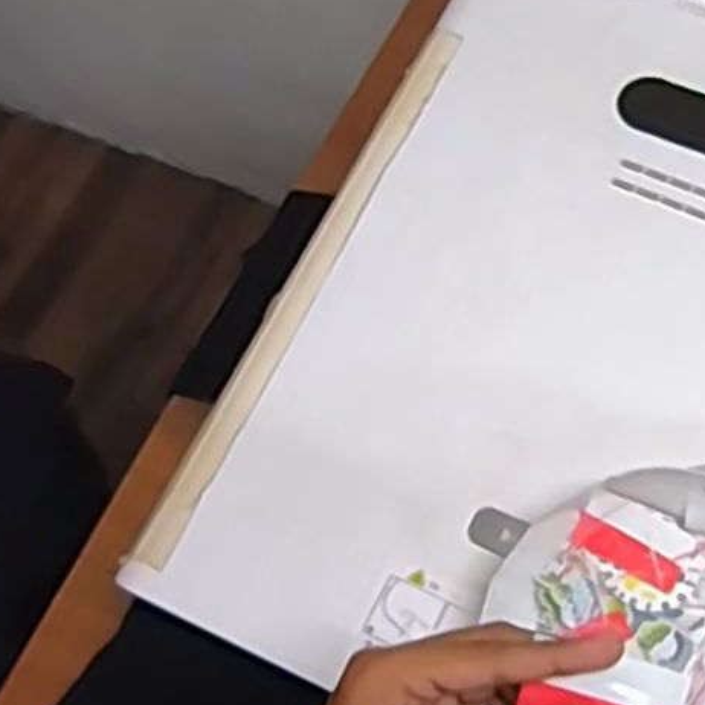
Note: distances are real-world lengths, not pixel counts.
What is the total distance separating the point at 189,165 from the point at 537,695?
1.708m

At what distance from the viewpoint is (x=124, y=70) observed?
195.9 centimetres

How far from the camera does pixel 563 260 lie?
666mm

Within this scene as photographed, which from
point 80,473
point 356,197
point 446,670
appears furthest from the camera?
point 80,473

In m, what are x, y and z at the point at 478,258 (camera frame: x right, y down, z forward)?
(0.079, -0.058, 0.676)

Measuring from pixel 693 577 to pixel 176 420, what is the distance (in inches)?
16.46

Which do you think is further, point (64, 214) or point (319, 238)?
point (64, 214)

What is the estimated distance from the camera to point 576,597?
56.9cm

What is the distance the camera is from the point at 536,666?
0.386 meters

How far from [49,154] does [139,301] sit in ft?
1.157

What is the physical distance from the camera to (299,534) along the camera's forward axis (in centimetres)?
62.8

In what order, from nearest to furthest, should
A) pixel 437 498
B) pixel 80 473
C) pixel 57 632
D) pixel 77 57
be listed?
pixel 437 498, pixel 57 632, pixel 80 473, pixel 77 57

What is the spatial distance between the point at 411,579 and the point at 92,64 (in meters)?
1.566

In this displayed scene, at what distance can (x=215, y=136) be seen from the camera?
1986 millimetres

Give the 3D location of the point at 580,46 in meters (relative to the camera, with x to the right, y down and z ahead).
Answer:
(0.154, -0.205, 0.728)

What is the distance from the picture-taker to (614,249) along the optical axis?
664 mm

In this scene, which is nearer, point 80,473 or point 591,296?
point 591,296

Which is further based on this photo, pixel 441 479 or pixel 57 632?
pixel 57 632

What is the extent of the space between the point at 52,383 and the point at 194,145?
0.922m

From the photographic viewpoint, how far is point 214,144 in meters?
1.990

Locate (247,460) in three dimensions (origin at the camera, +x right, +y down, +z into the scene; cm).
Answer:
(-6.2, 6.5, 65.0)

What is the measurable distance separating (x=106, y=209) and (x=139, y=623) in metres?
1.340

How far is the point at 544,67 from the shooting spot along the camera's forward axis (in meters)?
0.726
